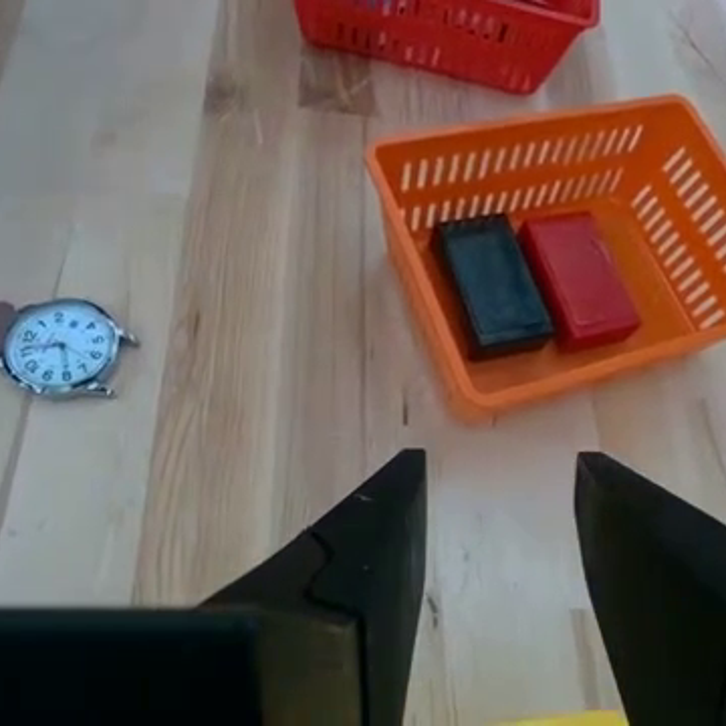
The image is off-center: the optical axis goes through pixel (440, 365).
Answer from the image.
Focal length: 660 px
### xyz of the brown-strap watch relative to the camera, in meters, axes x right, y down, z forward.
(-0.142, -0.009, 0.242)

